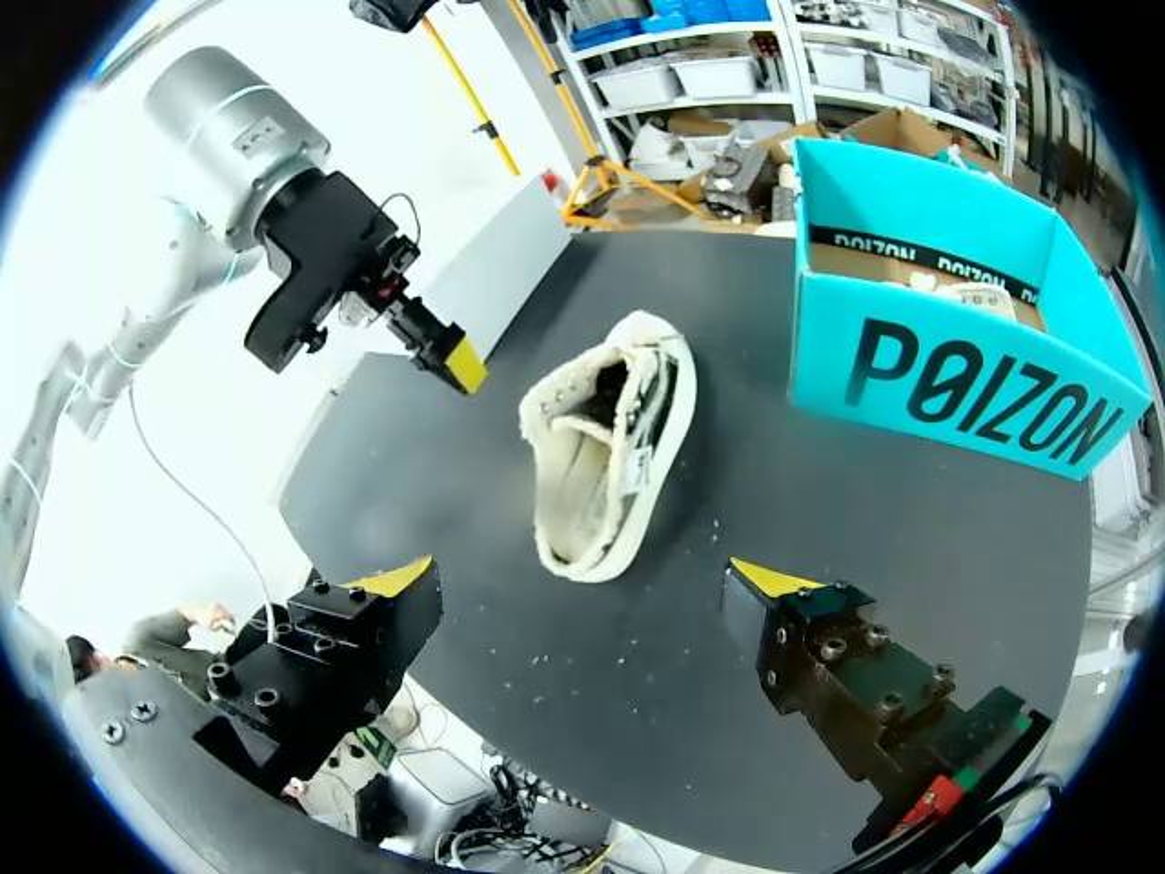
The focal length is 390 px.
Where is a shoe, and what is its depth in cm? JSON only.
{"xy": [605, 396], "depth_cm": 33.5}
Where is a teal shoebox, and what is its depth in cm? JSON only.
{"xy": [871, 226], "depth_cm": 32.9}
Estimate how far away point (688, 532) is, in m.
0.300
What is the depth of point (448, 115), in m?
1.358
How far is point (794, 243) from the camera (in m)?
0.422
